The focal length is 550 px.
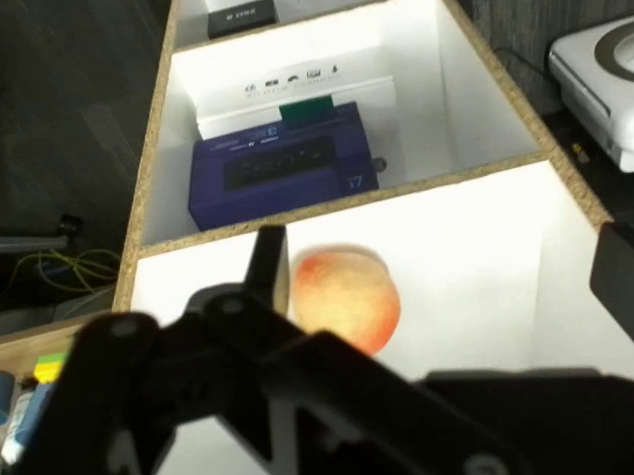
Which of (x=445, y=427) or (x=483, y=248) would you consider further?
(x=483, y=248)

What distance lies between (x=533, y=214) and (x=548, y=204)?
1.3 cm

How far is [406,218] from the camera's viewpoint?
354mm

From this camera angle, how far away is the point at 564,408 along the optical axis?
0.280ft

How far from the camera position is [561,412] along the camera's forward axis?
8.5 centimetres

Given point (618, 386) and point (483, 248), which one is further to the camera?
point (483, 248)

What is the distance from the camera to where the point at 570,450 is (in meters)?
0.078

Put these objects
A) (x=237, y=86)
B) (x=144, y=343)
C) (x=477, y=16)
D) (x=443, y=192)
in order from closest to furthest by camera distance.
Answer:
(x=144, y=343) < (x=443, y=192) < (x=237, y=86) < (x=477, y=16)

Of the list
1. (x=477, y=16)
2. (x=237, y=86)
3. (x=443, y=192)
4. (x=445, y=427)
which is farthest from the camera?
(x=477, y=16)

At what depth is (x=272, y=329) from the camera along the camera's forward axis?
106mm

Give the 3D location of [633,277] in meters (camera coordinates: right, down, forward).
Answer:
(0.077, 0.010, 0.130)

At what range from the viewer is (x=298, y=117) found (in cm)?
52.3

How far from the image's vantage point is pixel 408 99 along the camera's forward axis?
580mm

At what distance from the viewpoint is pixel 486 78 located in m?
0.426

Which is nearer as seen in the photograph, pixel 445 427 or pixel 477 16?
pixel 445 427

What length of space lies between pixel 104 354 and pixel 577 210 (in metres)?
0.293

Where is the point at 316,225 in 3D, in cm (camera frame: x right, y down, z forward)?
(0.0, -0.8, 35.3)

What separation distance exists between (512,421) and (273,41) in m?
0.494

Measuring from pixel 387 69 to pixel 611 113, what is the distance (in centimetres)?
88.9

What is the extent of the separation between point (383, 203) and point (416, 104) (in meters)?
0.277

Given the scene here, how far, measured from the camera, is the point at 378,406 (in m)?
0.078

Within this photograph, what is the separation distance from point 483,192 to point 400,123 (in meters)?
0.269

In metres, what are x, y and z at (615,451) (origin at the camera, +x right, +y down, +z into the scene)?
(0.043, 0.031, 0.077)
